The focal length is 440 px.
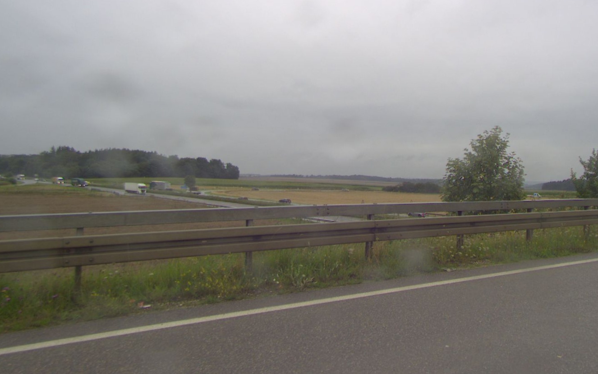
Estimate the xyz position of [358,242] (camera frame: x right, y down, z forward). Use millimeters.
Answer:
(970, 848, 7129)

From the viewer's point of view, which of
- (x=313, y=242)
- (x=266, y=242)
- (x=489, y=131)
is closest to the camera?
(x=266, y=242)

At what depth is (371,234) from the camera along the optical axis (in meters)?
6.59

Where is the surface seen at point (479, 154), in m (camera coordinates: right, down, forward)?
(6.35, -1.10, 15.13)

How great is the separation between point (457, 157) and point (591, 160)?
1634 centimetres

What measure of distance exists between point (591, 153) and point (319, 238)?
28.0 metres

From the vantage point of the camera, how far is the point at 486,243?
826 centimetres

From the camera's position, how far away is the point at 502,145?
51.0 feet

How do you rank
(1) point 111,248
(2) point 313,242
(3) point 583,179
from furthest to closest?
(1) point 111,248, (3) point 583,179, (2) point 313,242

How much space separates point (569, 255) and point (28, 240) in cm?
796

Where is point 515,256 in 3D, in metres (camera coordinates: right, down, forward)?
(3.76, 1.16, 7.48)

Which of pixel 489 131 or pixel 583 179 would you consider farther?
pixel 583 179

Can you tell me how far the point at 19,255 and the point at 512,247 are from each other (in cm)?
5309

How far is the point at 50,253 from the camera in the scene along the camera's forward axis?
5011 cm

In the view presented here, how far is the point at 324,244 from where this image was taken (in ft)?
22.7

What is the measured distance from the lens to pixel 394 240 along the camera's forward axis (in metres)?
7.58

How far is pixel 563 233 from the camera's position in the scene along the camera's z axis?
30.7ft

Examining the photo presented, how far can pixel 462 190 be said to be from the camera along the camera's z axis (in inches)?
613

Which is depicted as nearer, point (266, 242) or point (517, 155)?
point (266, 242)

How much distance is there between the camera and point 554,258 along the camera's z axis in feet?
24.3

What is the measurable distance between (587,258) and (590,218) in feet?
8.22

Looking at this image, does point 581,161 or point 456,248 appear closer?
point 456,248

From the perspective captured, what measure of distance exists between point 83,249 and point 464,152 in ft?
157
